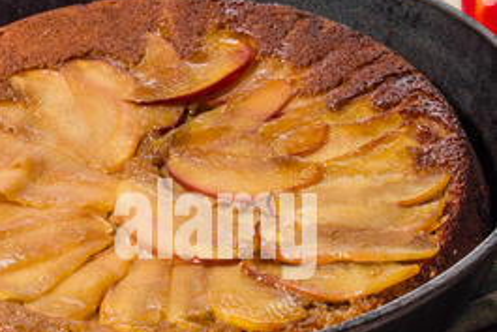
the caramelized apple slice located at x=334, y=280 len: 66 millimetres
the caramelized apple slice located at x=334, y=280 camera distance: 640 millimetres
